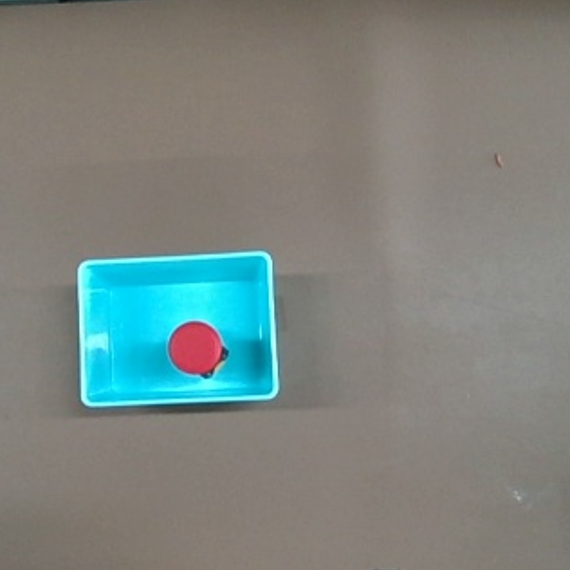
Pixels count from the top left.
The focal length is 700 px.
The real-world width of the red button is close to 4.0 centimetres.
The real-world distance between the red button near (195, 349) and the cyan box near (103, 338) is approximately 10.4 centimetres.
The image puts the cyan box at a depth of 57.1 centimetres.
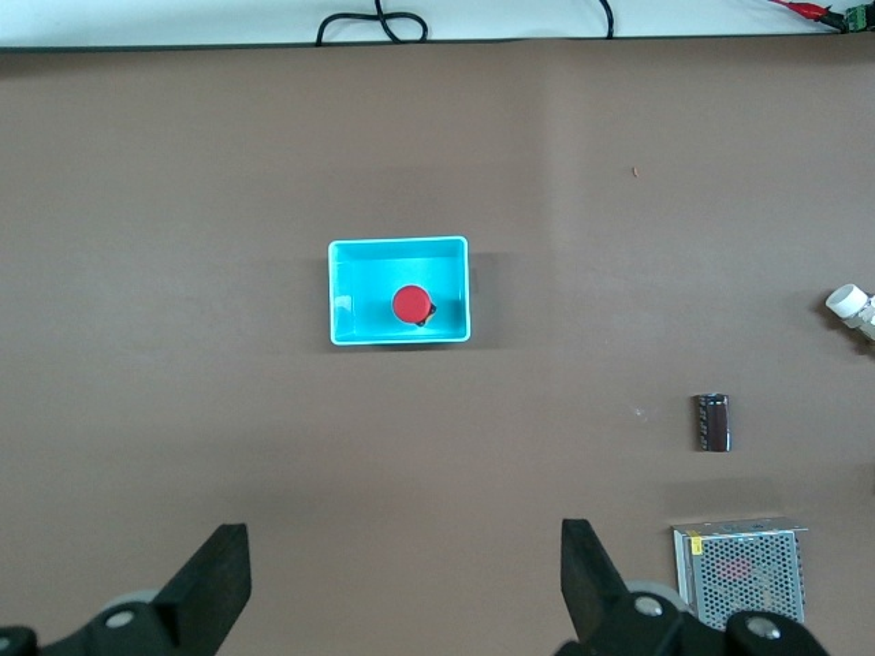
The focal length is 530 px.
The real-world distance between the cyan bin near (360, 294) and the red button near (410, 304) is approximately 10.3 centimetres.
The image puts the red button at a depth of 53.6 centimetres.
